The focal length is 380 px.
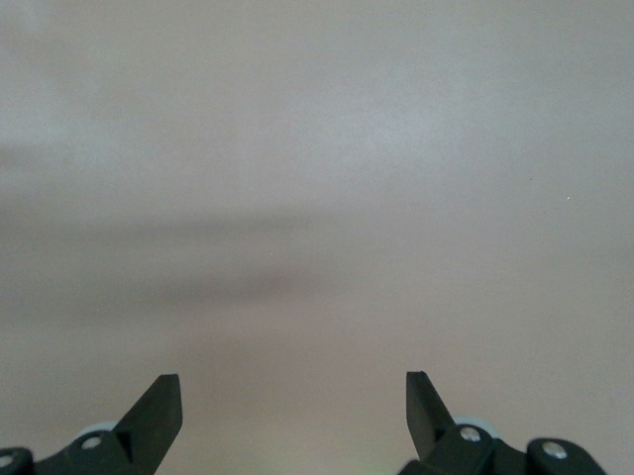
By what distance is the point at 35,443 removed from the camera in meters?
0.690

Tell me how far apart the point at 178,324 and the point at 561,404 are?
665 millimetres

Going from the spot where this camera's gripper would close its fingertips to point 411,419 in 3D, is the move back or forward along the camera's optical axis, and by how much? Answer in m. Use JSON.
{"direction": "back", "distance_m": 0.020}

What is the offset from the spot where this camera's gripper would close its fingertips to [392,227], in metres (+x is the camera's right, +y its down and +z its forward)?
(0.125, -0.078, 0.437)

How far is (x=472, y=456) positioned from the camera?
0.096m

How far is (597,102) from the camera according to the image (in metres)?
0.558

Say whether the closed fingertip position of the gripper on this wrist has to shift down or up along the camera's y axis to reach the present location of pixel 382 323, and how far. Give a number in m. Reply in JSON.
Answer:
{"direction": "down", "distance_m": 0.079}

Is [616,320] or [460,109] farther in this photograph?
[616,320]

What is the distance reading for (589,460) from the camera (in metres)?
0.091

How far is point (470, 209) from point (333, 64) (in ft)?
0.985

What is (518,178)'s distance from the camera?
22.92 inches

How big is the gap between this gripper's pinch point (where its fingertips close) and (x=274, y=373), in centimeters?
52.2

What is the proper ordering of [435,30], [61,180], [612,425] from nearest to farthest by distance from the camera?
1. [435,30]
2. [61,180]
3. [612,425]

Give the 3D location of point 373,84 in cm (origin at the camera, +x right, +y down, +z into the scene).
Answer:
(8.0, -22.7, 56.2)

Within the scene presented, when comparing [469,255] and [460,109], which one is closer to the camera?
[460,109]

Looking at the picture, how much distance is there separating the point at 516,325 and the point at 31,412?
0.855 meters

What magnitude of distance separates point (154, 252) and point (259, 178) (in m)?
0.211

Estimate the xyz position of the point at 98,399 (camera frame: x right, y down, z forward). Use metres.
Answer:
(-0.390, 0.283, 0.669)

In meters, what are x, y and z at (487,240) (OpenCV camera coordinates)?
(0.265, 0.003, 0.601)

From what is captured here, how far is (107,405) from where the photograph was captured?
672 millimetres

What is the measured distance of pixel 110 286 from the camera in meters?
0.630

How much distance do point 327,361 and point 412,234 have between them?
0.256 m

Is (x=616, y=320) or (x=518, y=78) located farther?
(x=616, y=320)

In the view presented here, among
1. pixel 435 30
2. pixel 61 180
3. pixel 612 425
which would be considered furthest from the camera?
pixel 612 425

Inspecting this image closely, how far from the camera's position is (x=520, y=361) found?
0.638m

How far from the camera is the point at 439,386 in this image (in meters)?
0.650

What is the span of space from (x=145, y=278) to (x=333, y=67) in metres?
0.445
